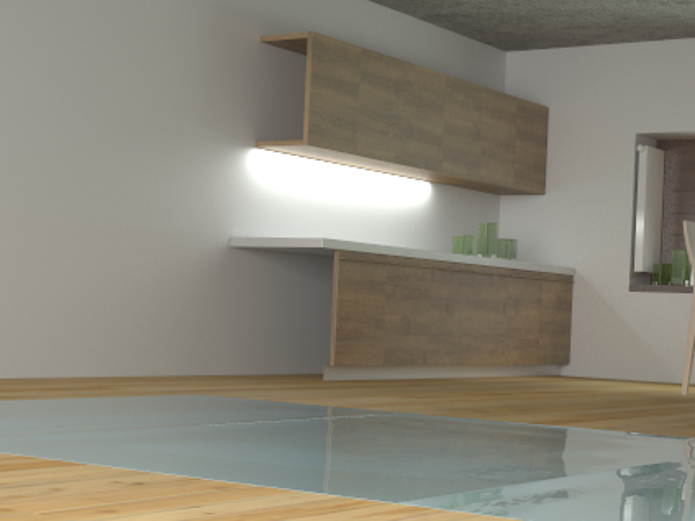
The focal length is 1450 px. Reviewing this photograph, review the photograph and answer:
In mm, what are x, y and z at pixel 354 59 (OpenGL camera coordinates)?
(43, 1206, -8785)

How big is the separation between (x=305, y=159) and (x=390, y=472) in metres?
5.68

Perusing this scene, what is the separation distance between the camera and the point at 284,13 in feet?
29.0

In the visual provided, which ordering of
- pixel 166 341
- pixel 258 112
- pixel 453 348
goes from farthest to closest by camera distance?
pixel 453 348 → pixel 258 112 → pixel 166 341

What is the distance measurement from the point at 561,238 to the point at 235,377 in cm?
362

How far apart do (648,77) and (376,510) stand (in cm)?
824

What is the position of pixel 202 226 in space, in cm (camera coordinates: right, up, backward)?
(-82, 19, -821)

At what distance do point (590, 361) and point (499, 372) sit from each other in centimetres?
101

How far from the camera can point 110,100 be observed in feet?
24.9

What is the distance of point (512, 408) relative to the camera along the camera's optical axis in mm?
6325

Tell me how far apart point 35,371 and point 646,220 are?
5111 mm

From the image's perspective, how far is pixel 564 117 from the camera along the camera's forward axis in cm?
1090

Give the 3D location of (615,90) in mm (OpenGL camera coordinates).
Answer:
(1957, 1237, -10682)

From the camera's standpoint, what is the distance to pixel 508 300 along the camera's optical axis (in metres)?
9.94

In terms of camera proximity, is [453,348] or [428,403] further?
[453,348]

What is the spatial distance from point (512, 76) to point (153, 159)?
4.13 meters

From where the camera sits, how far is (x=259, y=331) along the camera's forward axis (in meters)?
8.67

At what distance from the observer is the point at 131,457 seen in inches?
140

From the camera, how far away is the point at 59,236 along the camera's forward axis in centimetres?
728

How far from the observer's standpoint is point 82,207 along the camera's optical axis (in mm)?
7416

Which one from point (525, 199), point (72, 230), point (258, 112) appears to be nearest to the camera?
point (72, 230)

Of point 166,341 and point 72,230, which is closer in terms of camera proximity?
point 72,230

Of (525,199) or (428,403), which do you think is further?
(525,199)
